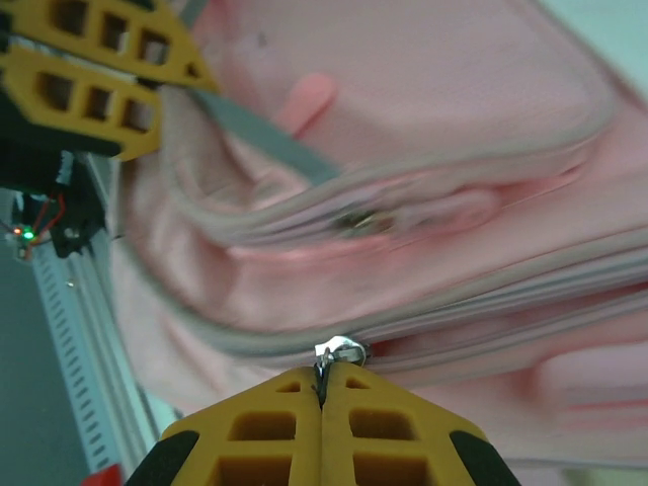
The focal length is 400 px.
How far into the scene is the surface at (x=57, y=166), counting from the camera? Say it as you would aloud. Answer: forty-one centimetres
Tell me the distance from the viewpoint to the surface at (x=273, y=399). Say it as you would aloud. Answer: seven centimetres
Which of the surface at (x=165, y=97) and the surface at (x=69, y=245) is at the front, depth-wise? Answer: the surface at (x=165, y=97)
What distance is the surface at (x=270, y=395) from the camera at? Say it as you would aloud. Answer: seven centimetres
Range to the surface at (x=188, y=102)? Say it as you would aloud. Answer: fourteen centimetres
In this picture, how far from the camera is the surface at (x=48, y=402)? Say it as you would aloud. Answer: thirty-nine centimetres
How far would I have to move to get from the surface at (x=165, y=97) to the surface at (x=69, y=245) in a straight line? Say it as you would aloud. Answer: thirty-five centimetres
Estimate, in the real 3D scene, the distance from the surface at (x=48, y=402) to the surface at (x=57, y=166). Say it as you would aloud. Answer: twenty-four centimetres
